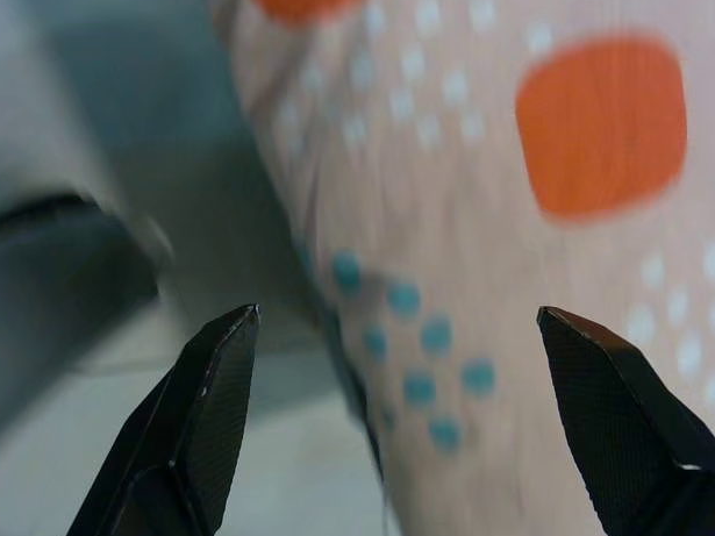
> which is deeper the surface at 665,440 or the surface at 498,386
surface at 498,386
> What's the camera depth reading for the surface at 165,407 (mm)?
80
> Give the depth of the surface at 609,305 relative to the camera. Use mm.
171
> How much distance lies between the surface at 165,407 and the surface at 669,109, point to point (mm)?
184
